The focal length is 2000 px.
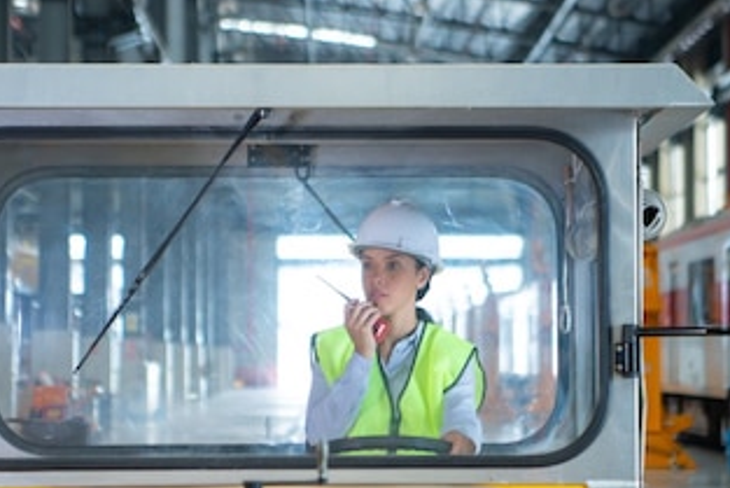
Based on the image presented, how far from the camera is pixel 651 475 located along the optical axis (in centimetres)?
2328

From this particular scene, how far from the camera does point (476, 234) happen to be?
4.57 meters

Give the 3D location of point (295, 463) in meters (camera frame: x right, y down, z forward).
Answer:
(-0.15, 0.48, 4.42)

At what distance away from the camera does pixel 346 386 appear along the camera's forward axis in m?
4.53

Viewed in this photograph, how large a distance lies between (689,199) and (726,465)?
17192 millimetres

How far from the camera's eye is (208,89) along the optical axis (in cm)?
423

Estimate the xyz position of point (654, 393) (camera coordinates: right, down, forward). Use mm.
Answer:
(3408, 1759, 23526)

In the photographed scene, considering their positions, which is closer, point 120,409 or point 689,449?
point 120,409

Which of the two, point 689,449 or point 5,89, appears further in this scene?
point 689,449

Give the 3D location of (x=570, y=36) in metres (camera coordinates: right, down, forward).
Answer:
(4.16, -4.20, 40.58)

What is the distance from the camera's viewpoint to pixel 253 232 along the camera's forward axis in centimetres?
454

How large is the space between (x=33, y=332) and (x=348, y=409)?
2.42 ft

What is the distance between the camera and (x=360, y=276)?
14.9 feet

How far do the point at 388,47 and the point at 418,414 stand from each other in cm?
4010

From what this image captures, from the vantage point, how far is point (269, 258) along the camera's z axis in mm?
4529

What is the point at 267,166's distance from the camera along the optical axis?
4517 mm

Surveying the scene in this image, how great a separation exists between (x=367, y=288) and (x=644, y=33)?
35967 mm

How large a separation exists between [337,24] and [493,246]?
39513mm

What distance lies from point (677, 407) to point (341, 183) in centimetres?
2740

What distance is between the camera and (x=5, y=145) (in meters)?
4.51

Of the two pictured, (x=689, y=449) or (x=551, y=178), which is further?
(x=689, y=449)
